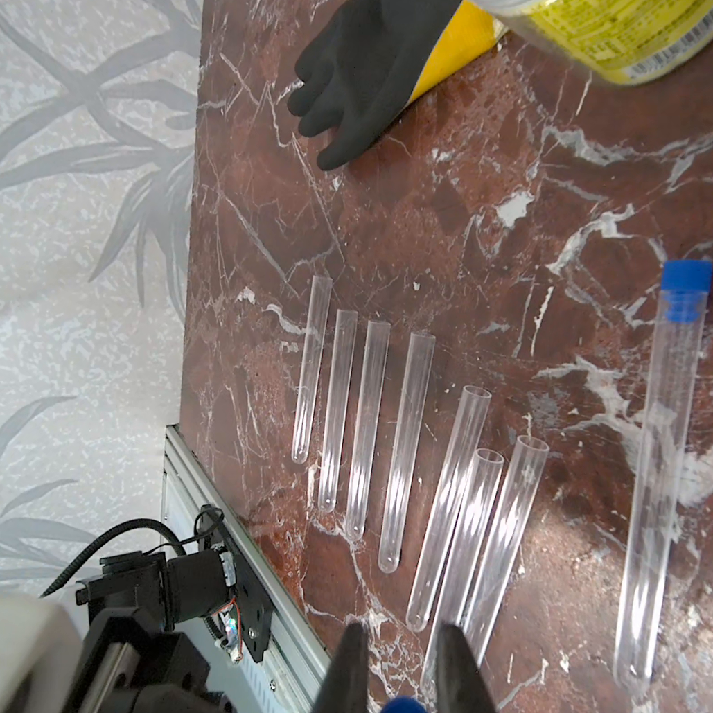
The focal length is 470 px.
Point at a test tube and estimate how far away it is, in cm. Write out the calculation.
Location: (680, 319)
Edge pixels: (626, 687), (688, 260)
Span in pixels = sqrt((688 - 626)**2 + (687 - 260)**2) = 431 px
Real span ~ 16.3 cm
Depth = focal length * real span / span in pixels = 470 * 16.3 / 431 = 17.8 cm
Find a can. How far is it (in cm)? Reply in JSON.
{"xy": [629, 16], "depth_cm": 15.1}
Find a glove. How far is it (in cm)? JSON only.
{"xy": [407, 31], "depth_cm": 26.3}
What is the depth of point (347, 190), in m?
0.347
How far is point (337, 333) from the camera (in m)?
0.350
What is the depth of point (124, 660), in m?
0.146
